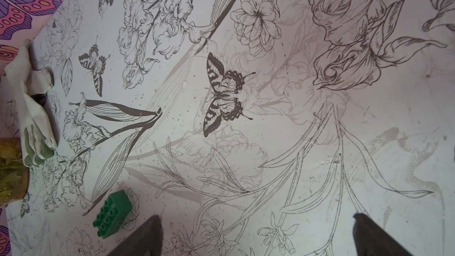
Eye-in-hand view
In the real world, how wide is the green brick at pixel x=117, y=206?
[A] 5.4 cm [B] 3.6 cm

B

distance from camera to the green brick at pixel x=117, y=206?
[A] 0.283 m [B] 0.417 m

A

